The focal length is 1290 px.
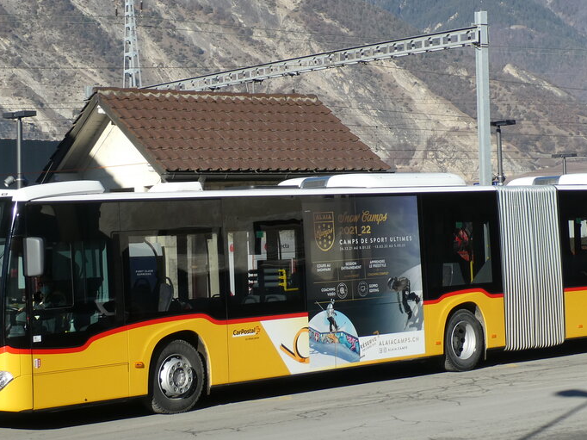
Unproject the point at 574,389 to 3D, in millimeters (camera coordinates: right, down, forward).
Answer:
(3552, 2141, 16364)

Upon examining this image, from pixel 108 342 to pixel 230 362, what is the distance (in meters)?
1.85

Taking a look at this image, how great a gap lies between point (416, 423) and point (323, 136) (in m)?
19.5

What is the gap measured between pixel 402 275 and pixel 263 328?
8.77 ft

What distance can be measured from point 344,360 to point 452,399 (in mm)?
2037

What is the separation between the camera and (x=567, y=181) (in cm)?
2140

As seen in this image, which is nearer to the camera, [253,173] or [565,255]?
[565,255]

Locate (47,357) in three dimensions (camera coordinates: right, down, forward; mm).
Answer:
(-2735, 1531, 14434)

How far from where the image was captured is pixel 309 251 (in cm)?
1736

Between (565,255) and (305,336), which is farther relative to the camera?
(565,255)

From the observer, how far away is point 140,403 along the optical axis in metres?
17.2

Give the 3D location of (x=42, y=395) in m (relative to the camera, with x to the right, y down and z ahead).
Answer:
(-2.77, 1.94, 14.35)

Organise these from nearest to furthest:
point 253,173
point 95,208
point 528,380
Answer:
point 95,208
point 528,380
point 253,173

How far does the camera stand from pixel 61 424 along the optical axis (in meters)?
15.5

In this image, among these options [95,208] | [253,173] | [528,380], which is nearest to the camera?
[95,208]

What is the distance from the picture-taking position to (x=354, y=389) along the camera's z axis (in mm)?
17527

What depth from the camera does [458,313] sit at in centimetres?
1931

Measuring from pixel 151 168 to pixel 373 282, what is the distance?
13.2 meters

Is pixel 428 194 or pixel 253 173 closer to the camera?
pixel 428 194

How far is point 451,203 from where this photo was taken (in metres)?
19.3

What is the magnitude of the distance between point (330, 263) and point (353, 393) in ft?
5.83

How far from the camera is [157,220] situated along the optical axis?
51.4 feet

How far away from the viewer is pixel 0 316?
14253mm
